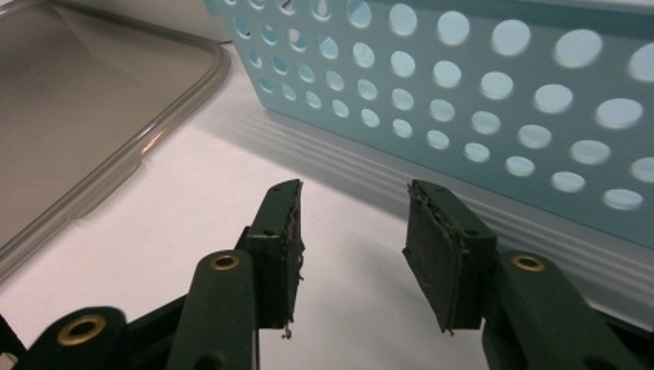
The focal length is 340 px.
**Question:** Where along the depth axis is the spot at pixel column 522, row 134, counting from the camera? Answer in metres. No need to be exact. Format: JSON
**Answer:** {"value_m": 0.11}

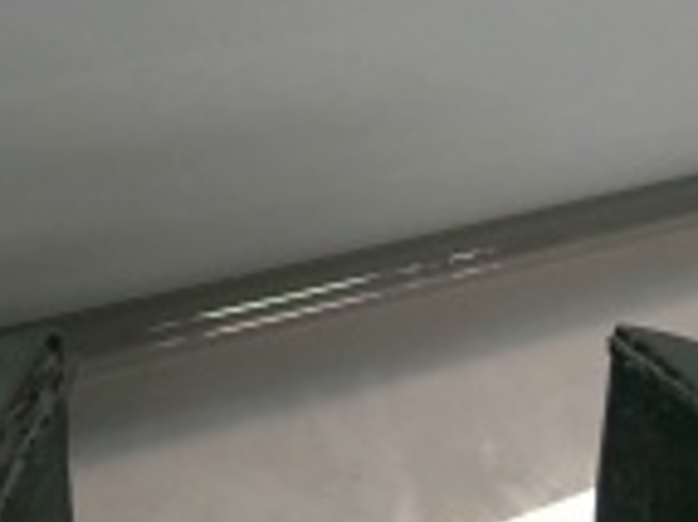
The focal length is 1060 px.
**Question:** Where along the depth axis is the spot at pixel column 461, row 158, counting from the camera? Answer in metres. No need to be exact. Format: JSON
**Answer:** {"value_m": 0.17}

